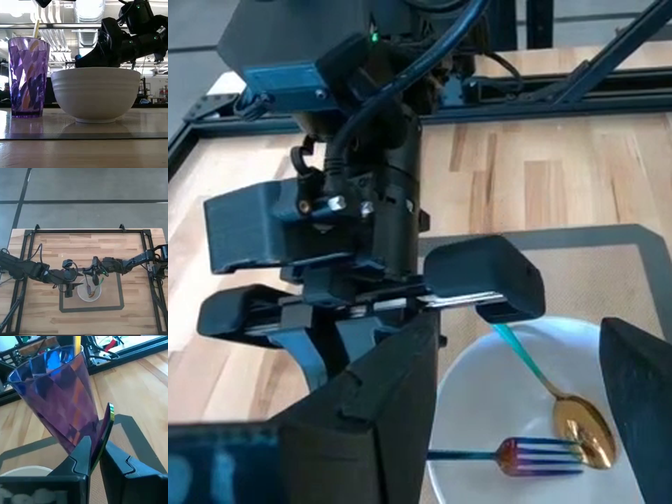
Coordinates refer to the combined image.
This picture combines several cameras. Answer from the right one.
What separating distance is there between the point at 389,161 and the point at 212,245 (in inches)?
3.68

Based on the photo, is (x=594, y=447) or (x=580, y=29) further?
(x=580, y=29)

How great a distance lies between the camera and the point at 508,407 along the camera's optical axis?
0.31m

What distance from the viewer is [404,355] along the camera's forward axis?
8.3 cm

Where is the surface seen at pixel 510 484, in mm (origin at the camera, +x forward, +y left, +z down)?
(281, -58, 148)

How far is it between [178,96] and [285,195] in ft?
9.56

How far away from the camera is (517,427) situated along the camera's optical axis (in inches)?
12.32

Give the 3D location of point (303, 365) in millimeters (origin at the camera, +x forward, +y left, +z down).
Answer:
(233, 57, 56)

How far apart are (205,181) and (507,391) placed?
1.557ft

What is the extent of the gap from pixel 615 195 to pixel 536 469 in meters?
0.30

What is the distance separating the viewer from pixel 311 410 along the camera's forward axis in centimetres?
6.5

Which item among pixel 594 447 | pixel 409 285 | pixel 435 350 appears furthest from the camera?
pixel 594 447

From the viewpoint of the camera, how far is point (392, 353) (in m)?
0.08

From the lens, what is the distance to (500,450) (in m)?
0.28

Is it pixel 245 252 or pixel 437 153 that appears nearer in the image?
pixel 245 252

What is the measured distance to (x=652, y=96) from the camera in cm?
52.5

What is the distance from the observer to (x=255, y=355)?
1.371 feet
